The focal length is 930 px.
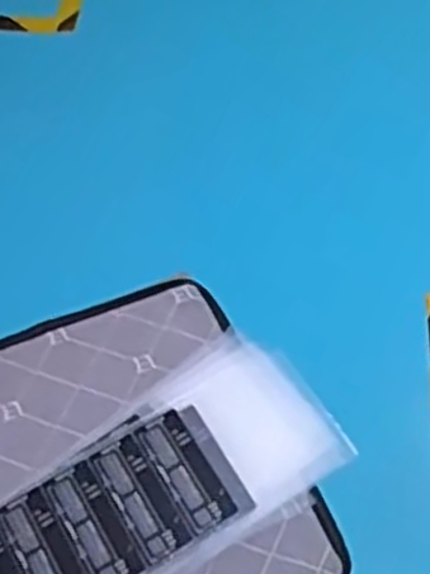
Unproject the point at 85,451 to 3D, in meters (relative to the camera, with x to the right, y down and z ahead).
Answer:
(-0.092, 0.116, 0.673)

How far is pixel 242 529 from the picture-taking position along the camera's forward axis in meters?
0.650

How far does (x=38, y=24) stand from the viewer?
158.9 cm

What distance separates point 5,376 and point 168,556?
7.52 inches

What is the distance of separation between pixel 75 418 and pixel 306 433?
0.173m

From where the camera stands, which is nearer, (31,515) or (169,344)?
(31,515)

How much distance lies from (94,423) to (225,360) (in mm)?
109

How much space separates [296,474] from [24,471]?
19.6 centimetres

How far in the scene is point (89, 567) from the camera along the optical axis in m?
0.631

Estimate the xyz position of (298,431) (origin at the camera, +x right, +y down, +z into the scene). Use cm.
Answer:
(6.1, 10.4, 68.7)

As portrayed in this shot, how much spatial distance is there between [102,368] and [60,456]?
0.076 meters

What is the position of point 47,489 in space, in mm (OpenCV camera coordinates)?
(-116, 140, 658)

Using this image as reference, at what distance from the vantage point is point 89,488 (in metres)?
0.659

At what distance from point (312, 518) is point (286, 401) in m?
0.084

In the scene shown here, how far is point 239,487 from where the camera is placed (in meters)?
0.658

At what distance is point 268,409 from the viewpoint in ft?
2.266

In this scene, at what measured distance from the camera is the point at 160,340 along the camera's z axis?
2.400 ft

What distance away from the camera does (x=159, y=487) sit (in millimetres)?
659

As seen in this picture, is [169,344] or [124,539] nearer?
[124,539]

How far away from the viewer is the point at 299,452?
0.679m

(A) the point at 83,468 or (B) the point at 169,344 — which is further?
(B) the point at 169,344
